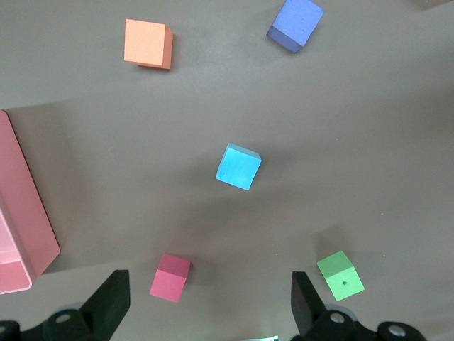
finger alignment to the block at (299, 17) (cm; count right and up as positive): [11.5, 27.5]
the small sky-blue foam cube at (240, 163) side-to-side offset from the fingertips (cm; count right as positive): 2.8
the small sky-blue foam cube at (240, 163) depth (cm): 46.9
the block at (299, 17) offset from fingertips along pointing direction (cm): 27.3
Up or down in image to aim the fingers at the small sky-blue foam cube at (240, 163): up
